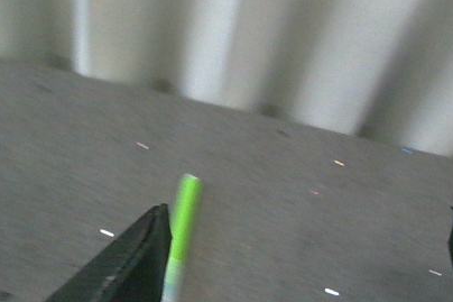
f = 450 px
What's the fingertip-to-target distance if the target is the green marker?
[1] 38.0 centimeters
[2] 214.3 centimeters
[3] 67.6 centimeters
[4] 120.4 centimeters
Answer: 1
